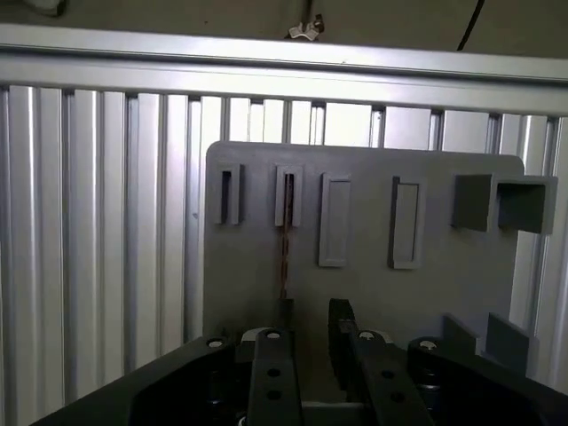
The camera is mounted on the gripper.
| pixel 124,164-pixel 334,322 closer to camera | Pixel 334,322. |
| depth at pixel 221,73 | 0.222 meters. |
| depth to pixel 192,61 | 0.222 meters. |
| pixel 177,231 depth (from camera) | 0.230 meters. |
